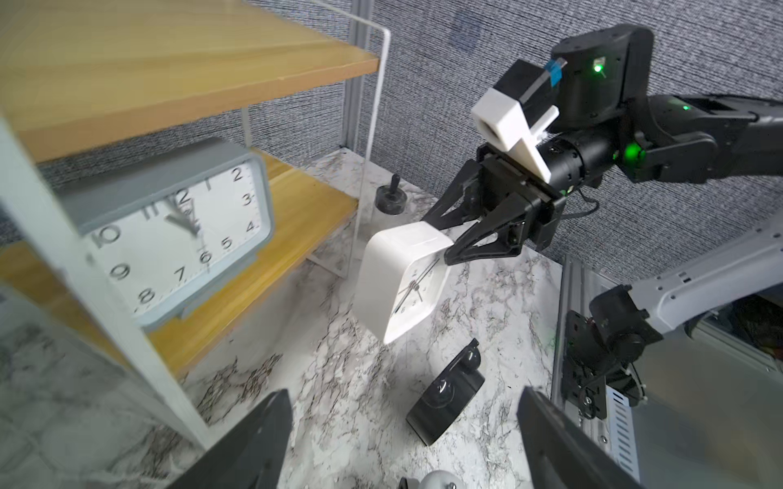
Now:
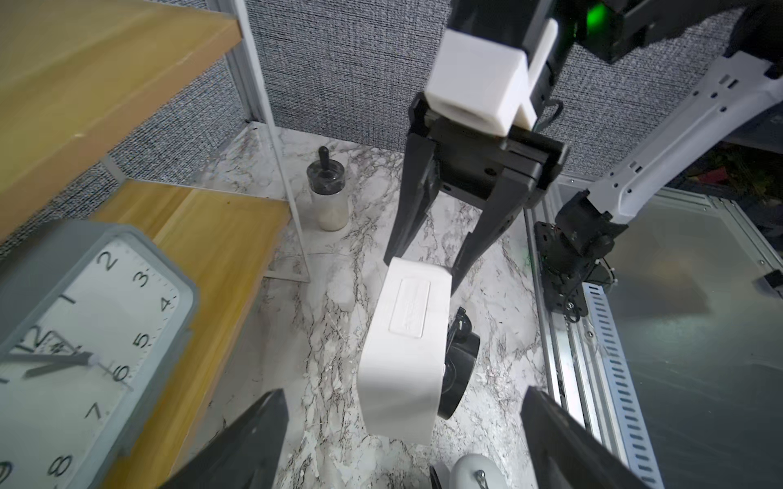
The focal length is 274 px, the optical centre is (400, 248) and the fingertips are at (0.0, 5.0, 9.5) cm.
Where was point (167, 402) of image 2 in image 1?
[218, 300]
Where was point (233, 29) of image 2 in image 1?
[374, 62]
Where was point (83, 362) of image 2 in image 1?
[194, 231]
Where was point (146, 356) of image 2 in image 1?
[224, 256]
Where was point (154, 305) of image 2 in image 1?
[244, 223]
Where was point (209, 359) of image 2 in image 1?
[260, 282]
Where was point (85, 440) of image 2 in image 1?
[166, 289]
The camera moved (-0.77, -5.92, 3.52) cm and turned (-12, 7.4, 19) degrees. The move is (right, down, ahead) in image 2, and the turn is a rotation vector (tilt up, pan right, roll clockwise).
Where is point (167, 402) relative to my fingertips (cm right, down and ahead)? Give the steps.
Same point in image 1: (218, 300)
Lens distortion: small
With the camera's turn undone = (218, 300) rotated by (12, -7.4, -19) degrees = (192, 310)
Disparity in y = 310 − 402 = -92 px
Pixels from centre = 310 − 248 = 62 px
Depth = (focal length × move down − pixels from centre × move ahead) / disparity = (274 × (-5.92) − 62 × 3.52) / (-92) = (-1622.08 − 218.24) / (-92) = -1840.32 / (-92) = 20.0 cm
Right of the camera ≈ -17.1 cm
Down from the camera ≈ 10.6 cm
From the fingertips = (right, down, depth) − fingertips = (-17.1, 10.6, 20.0) − (0.0, 5.0, 9.5) = (-17.1, 5.6, 10.5) cm
Would the fingertips close on that exact spot? no
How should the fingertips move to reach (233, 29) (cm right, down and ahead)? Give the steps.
Same point in image 1: (374, 62)
Lens distortion: small, but non-square pixels can throw off triangulation
Depth by eye ≈ 18.9 cm
Right of the camera ≈ -11.6 cm
Down from the camera ≈ -14.3 cm
From the fingertips = (right, down, depth) − fingertips = (-11.6, -14.3, 18.9) − (0.0, 5.0, 9.5) = (-11.6, -19.3, 9.4) cm
Would the fingertips close on that exact spot? no
